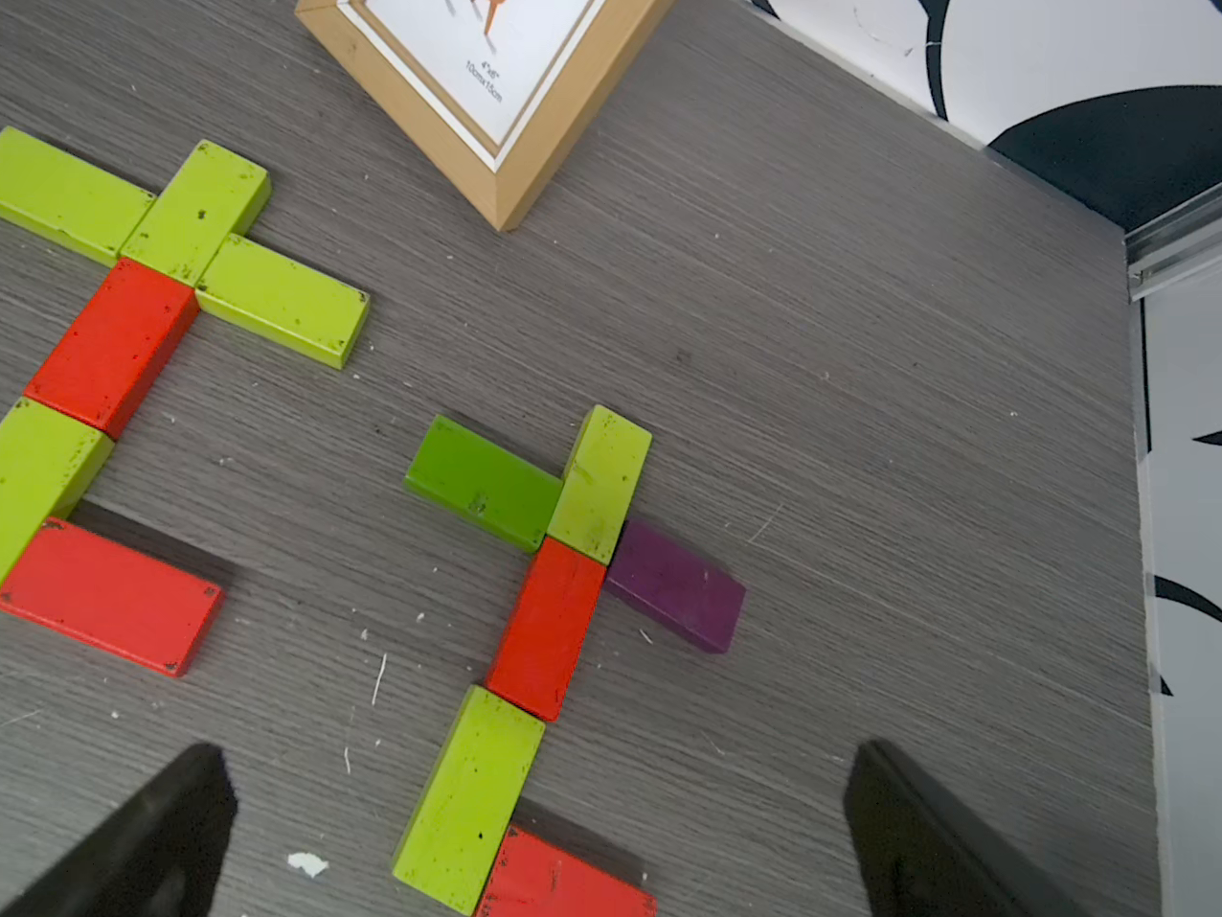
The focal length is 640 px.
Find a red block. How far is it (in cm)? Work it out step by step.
Pixel: (83, 585)
Edge pixels: (19, 560), (202, 633)
Size in pixels = sqrt((202 - 19)^2 + (633 - 560)^2) = 197 px
Real size ≈ 6.1 cm
Distance = focal length * real size / size in pixels = 640 * 6.1 / 197 = 19.8 cm
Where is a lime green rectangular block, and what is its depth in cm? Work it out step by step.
Pixel: (26, 182)
Edge pixels: (36, 232), (72, 156)
Size in pixels = sqrt((72 - 36)^2 + (232 - 156)^2) = 84 px
Real size ≈ 3.2 cm
Distance = focal length * real size / size in pixels = 640 * 3.2 / 84 = 24.4 cm
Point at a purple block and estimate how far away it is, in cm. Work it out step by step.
Pixel: (665, 578)
Edge pixels: (616, 550), (736, 624)
Size in pixels = sqrt((736 - 616)^2 + (624 - 550)^2) = 141 px
Real size ≈ 5.9 cm
Distance = focal length * real size / size in pixels = 640 * 5.9 / 141 = 26.8 cm
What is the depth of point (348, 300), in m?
0.265
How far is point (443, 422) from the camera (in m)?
0.260
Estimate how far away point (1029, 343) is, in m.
0.395
